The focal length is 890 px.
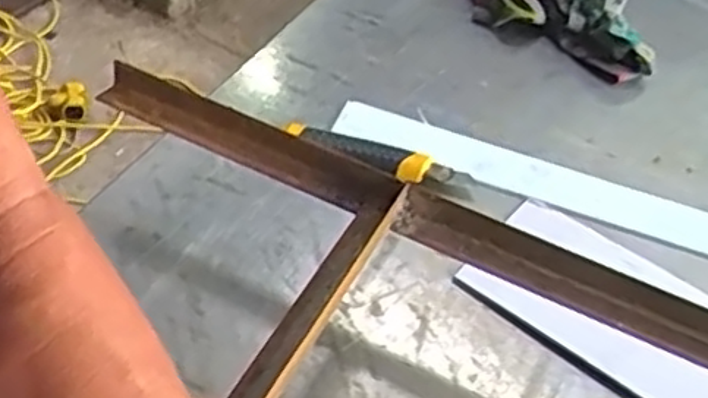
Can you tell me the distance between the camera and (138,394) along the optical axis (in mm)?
274

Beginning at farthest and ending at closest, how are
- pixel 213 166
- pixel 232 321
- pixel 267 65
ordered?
pixel 267 65, pixel 213 166, pixel 232 321

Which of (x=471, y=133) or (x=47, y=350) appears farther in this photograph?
(x=471, y=133)

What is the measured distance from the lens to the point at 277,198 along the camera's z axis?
27.05 inches

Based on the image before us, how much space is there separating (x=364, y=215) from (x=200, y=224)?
0.157 meters

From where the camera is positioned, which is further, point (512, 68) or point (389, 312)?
point (512, 68)

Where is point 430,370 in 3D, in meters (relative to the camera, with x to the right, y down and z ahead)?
(0.052, 0.118, 0.614)

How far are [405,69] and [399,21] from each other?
0.132m

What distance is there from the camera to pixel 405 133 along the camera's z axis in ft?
2.673

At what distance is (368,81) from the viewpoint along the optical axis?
2.681 ft

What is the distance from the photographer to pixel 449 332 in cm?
62.3

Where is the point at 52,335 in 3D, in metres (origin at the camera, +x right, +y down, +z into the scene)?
(-0.095, 0.043, 0.276)

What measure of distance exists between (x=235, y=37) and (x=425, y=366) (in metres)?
1.793

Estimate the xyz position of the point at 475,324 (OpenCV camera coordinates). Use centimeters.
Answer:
(8.6, 8.9, 63.5)

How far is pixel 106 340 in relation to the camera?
0.280m

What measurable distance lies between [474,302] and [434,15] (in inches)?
16.03

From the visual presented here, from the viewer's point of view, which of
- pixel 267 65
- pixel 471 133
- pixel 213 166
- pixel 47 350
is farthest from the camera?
pixel 267 65

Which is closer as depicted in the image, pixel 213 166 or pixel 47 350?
pixel 47 350

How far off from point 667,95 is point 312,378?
50.2 centimetres

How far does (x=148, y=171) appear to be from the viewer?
707 millimetres

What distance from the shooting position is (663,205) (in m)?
0.762

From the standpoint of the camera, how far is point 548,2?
89.9 cm

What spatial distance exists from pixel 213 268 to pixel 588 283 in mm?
266
